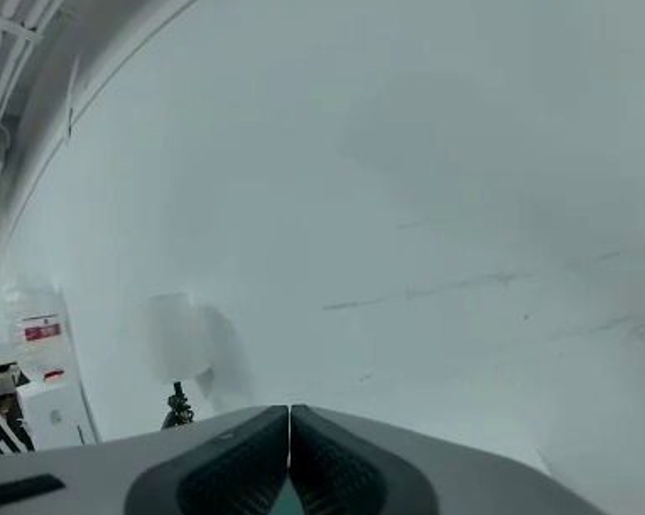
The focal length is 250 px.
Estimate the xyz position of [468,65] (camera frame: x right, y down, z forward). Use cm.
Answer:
(26.8, -34.7, 37.6)

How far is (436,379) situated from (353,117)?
18.63 inches

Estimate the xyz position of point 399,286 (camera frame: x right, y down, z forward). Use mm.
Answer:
(124, 45, 404)

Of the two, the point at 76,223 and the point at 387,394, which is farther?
the point at 76,223

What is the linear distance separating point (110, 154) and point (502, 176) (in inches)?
46.02

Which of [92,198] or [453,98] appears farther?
[92,198]

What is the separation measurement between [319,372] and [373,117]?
0.472 meters

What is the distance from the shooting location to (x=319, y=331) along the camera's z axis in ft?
1.457

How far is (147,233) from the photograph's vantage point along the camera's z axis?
62.5 centimetres

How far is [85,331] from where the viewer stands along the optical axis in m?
0.789

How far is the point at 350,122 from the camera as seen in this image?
1.457ft

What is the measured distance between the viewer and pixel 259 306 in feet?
1.605

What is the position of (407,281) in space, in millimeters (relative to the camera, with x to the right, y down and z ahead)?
(137, 37, 400)

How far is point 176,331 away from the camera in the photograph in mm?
441

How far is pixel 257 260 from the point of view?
1.621 ft

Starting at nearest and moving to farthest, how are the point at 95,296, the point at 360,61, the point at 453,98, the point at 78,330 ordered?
the point at 453,98, the point at 360,61, the point at 95,296, the point at 78,330

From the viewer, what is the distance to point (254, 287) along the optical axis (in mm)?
495

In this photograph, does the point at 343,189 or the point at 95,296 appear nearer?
the point at 343,189

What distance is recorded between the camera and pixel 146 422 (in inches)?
24.64

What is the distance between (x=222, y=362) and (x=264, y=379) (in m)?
0.116

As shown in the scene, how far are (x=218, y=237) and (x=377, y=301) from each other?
1.180 feet

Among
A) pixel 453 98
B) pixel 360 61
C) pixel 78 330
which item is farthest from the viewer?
pixel 78 330

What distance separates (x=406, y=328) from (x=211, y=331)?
1.356ft
